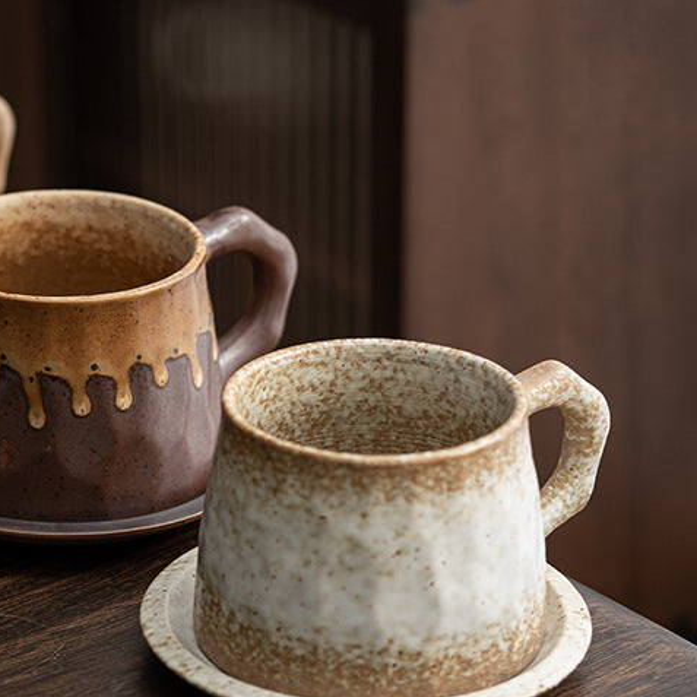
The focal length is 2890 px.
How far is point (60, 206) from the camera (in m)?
1.039
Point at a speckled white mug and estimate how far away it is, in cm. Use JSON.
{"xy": [385, 518], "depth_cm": 85.9}
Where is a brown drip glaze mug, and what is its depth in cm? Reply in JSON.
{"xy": [76, 354], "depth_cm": 95.8}
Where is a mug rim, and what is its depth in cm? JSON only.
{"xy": [374, 459], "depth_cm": 85.6}
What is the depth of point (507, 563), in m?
0.880
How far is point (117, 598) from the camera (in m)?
0.971
